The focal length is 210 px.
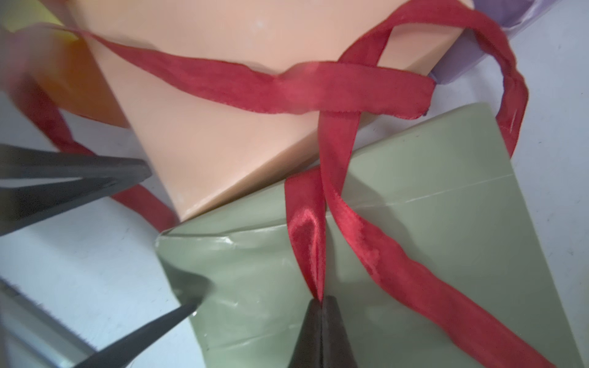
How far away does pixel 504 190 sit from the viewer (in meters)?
0.096

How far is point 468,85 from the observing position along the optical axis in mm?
162

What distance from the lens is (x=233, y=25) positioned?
0.104 meters

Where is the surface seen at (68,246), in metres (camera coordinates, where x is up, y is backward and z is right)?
(-0.045, -0.179, -0.208)

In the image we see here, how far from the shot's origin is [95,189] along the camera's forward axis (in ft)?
0.360

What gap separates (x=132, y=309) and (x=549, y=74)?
38.0 centimetres

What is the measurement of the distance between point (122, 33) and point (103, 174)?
0.070 meters

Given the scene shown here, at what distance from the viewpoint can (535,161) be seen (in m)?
0.159

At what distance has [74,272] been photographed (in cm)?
17.8

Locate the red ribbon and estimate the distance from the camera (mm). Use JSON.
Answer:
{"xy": [306, 236], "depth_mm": 102}

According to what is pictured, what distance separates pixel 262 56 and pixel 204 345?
0.491 ft

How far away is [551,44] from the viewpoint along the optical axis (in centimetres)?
15.8

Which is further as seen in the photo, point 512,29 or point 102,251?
point 102,251

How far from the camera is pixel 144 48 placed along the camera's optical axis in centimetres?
10.7

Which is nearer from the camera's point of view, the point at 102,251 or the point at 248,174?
the point at 248,174

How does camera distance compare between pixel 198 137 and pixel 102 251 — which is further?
pixel 102 251

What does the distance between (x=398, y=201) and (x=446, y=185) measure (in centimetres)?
2.3

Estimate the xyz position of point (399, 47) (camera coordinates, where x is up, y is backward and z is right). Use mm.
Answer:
(64, -98, 44)
